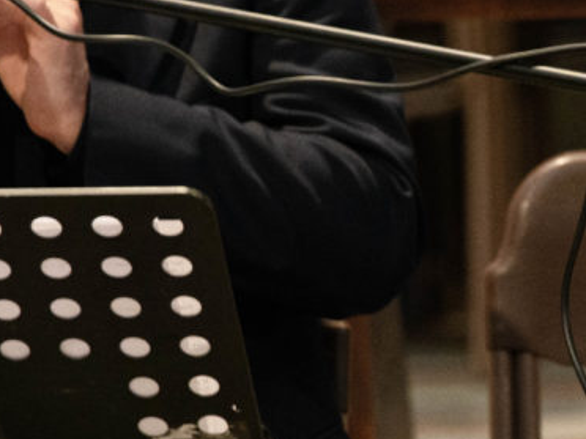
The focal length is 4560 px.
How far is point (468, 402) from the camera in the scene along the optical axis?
38.4ft

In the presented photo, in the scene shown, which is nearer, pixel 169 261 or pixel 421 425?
pixel 169 261

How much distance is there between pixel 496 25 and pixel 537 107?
11.8 feet

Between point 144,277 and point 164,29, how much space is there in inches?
46.6

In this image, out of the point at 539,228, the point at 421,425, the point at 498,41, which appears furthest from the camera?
the point at 421,425

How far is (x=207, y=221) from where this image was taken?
406cm

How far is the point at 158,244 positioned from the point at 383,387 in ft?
10.4

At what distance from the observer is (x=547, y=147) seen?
501 inches

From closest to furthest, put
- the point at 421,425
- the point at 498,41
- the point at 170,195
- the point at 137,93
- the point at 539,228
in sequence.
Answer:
the point at 170,195, the point at 137,93, the point at 539,228, the point at 498,41, the point at 421,425

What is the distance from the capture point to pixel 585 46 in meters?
4.01

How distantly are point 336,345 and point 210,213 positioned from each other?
1.42 m

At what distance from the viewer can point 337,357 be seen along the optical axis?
5.44 metres

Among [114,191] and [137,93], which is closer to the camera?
[114,191]

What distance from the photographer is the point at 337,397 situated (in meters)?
5.45

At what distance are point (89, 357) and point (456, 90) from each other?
8396mm

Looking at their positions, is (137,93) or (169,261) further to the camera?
(137,93)

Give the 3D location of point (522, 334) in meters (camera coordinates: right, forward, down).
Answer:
(0.29, 5.90, 0.15)

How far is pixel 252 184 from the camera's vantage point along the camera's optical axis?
4.89m

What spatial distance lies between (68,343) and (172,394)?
11 cm

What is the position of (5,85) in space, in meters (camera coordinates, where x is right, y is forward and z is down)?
(-0.30, 4.82, -0.14)

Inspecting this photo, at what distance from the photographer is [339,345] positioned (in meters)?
5.45

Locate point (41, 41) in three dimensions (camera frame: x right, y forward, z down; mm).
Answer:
(-258, 4682, -183)

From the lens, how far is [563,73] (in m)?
4.07
